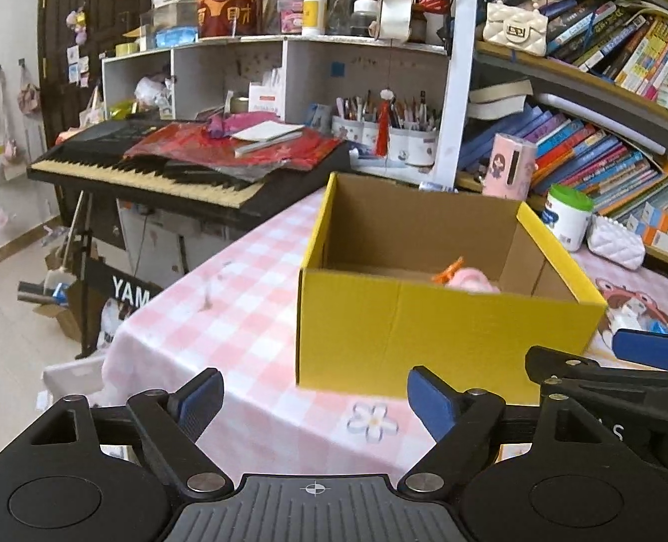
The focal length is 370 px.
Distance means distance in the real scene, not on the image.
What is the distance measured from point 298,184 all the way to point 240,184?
0.107 m

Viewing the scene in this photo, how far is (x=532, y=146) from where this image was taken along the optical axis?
57.1 centimetres

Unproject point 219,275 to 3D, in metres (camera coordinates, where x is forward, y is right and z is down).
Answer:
(0.445, -0.141, 0.005)

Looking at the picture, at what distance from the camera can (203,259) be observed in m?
1.256

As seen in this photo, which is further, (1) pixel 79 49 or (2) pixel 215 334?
(1) pixel 79 49

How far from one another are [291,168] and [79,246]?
0.995 metres

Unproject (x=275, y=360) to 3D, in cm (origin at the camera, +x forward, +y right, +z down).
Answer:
(33.4, -5.4, 8.3)

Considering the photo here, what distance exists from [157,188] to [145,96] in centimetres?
72.5

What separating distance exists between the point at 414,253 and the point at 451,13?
0.589 m

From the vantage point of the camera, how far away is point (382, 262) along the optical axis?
48.5cm

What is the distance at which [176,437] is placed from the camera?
71mm

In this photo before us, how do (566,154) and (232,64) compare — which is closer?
(566,154)

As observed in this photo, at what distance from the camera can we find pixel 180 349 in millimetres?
332

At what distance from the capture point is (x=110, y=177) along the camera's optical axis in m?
0.723

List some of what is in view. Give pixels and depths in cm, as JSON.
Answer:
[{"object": "keyboard", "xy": [156, 174], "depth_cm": 71.5}, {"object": "tabletop", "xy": [246, 289], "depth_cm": 42.5}]

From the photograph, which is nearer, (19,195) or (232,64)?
(232,64)

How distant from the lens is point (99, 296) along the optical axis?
1220 millimetres

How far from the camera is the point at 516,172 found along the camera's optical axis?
588mm
